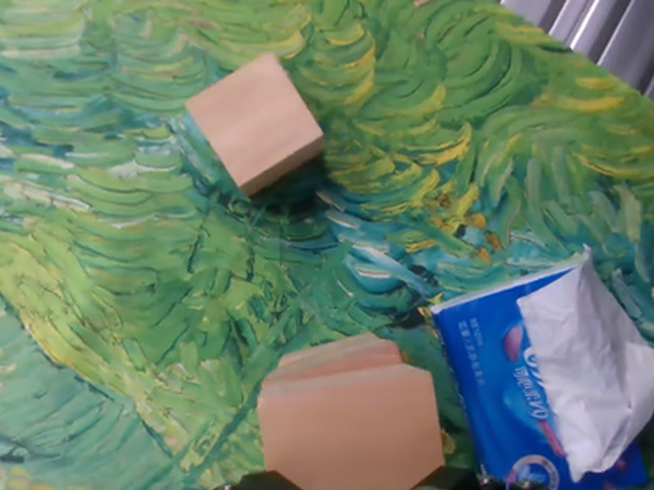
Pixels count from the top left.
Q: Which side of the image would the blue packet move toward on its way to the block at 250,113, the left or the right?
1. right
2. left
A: 2
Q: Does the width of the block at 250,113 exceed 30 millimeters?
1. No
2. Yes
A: 2
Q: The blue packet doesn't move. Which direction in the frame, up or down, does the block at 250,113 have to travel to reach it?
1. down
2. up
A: 1
